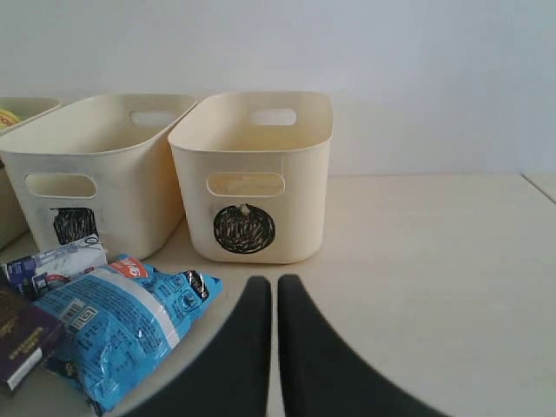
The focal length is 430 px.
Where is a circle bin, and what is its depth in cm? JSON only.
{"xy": [273, 164], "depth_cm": 41.4}
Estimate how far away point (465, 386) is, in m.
0.339
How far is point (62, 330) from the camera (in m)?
0.333
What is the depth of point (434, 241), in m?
0.522
